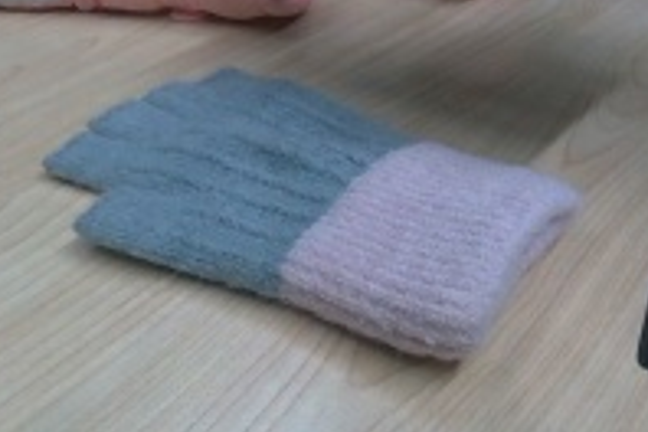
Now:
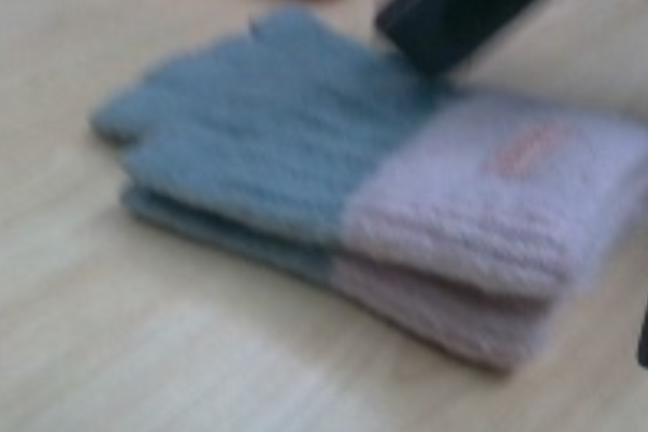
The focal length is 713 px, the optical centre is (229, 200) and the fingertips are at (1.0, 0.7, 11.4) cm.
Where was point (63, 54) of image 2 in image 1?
[21, 100]
